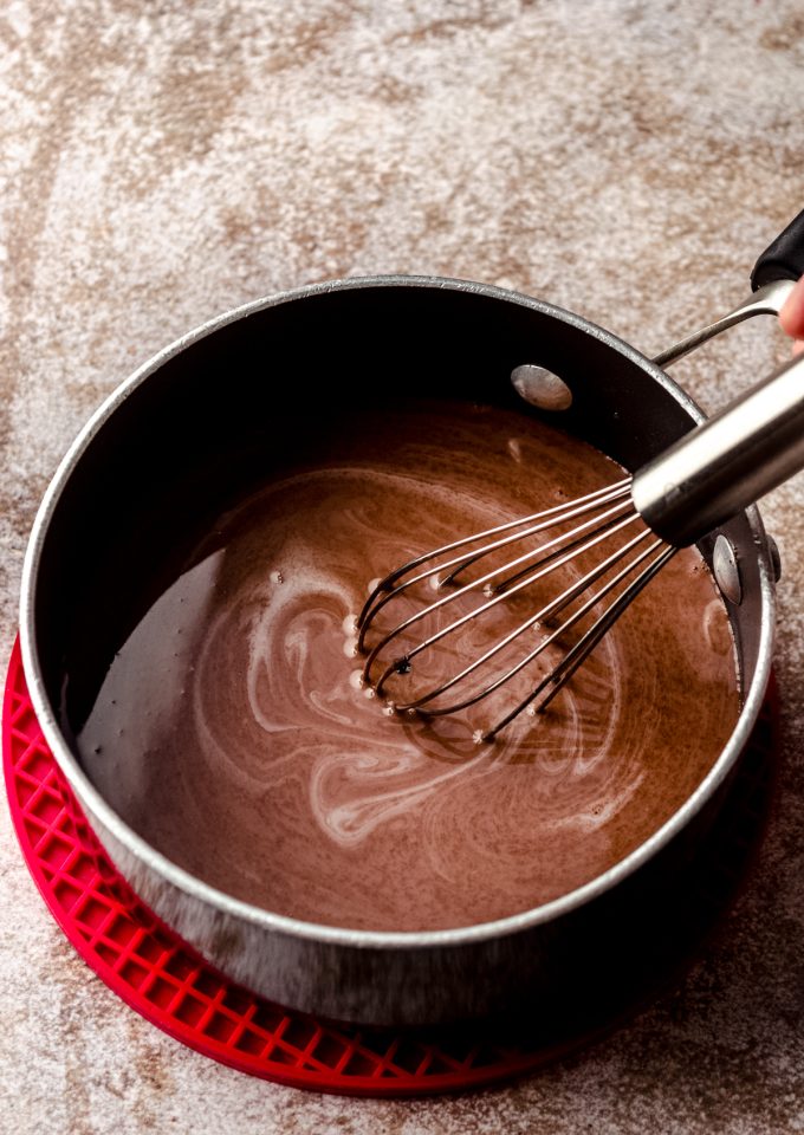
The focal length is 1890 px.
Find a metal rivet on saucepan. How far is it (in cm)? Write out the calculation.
Location: (727, 570)
Endpoints: (720, 533), (736, 605)
Size in the image = √((736 - 720)² + (605 - 533)²) = 74 px
Real size ≈ 1.6 cm
Depth = focal length × real size / size in the image = 1890 × 1.6 / 74 = 40.9 cm
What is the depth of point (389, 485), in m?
0.452
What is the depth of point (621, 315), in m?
0.485
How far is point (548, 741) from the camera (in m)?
0.416
